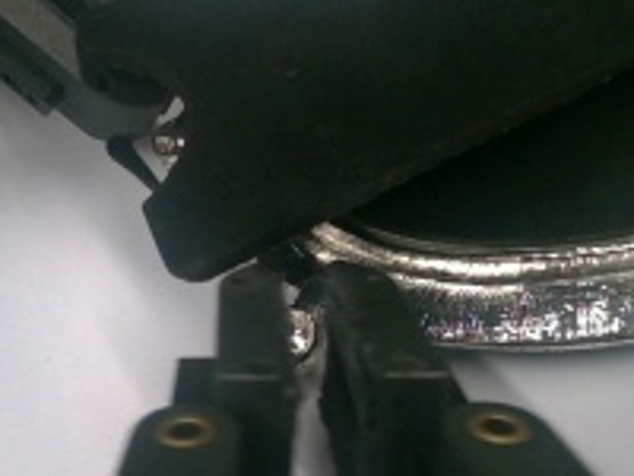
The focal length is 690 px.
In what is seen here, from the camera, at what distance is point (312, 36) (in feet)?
0.423

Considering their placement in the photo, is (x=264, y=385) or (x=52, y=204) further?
(x=52, y=204)

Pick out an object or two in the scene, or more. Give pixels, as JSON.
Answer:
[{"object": "small silver bead", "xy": [302, 328]}]

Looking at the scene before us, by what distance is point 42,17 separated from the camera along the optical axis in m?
0.142

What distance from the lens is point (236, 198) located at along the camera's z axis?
9.7 centimetres

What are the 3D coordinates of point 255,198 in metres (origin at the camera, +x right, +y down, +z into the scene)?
(-0.009, -0.005, 0.096)

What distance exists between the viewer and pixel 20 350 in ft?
0.463

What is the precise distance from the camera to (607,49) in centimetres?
12.9

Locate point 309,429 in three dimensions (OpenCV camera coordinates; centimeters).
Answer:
(-0.1, 2.9, 10.2)

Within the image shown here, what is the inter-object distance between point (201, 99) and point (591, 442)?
8.4 cm

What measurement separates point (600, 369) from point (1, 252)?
12.9 cm

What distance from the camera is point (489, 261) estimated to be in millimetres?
108

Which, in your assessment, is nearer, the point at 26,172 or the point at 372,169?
the point at 372,169

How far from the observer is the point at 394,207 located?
0.390 feet

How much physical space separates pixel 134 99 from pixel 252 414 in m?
0.090

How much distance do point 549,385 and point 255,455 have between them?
6.1cm

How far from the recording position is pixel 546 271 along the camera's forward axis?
0.104 meters
